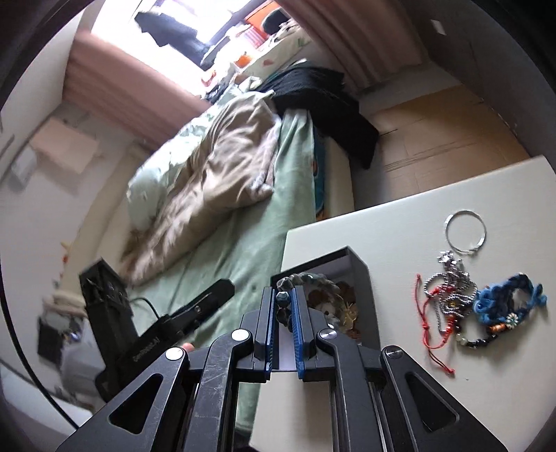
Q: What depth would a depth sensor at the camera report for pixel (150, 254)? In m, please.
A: 0.880 m.
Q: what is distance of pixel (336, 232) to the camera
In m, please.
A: 0.296 m.
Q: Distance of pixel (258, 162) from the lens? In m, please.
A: 0.534 m.
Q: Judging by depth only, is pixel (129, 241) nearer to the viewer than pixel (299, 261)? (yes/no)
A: No.
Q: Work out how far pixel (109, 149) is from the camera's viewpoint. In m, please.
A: 1.681 m.
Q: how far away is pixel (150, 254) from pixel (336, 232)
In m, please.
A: 0.913 m.
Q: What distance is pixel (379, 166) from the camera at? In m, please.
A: 0.855 m.
